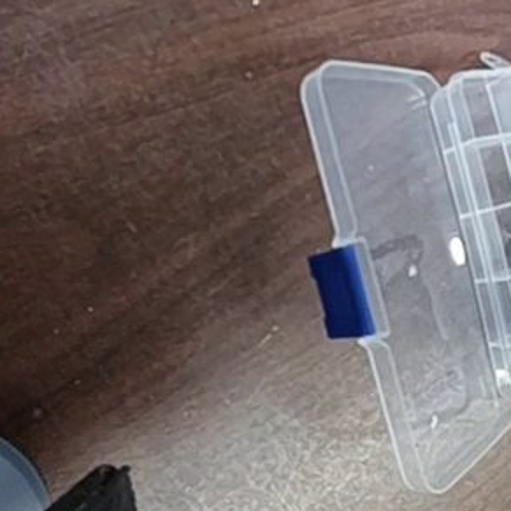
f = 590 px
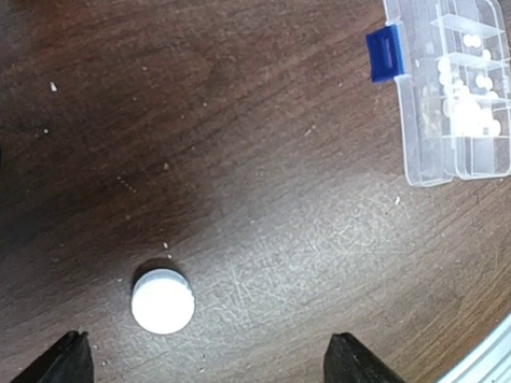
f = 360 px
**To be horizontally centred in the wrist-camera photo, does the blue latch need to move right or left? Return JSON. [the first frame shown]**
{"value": "left"}

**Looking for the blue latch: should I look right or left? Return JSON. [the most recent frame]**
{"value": "right"}

